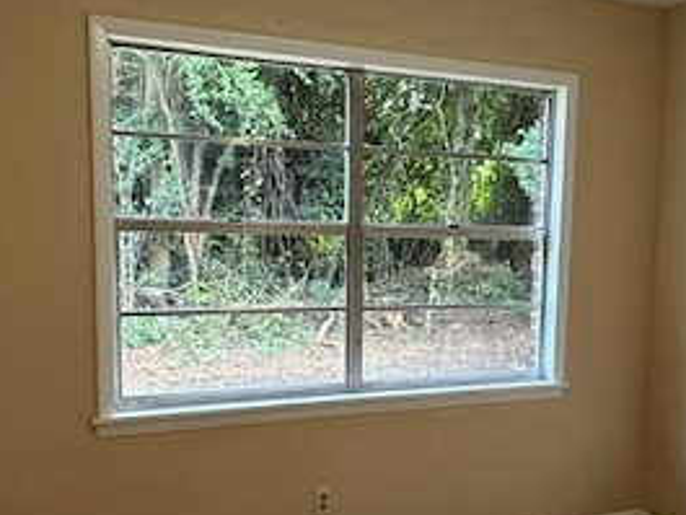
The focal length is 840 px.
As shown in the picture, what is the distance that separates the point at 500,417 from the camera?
3616mm

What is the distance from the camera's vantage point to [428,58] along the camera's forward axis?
3.42 metres

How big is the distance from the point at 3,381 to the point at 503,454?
1991 mm

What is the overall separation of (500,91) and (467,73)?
0.25 metres

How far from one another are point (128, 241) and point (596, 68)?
6.90 ft

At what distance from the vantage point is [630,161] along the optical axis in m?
3.76

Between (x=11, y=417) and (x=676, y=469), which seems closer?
(x=11, y=417)

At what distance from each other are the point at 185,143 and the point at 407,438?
1458mm

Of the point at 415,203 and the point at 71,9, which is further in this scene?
the point at 415,203

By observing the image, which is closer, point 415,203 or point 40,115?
point 40,115

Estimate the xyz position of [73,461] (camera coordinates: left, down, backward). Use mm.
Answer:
(927, 727, -3075)

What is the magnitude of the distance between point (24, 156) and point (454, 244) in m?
1.67

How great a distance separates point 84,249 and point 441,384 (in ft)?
4.97

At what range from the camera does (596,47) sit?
3681 mm

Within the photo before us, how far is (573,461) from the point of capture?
3.75 meters

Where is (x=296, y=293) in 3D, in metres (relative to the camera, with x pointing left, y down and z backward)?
(0.17, 0.15, -3.39)

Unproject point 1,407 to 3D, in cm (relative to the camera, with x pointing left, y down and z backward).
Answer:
(113, 52, -300)

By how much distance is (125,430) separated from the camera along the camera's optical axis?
3.11m

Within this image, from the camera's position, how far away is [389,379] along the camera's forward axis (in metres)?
3.54

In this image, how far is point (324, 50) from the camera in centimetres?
330

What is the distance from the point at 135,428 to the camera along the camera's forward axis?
3.11 m
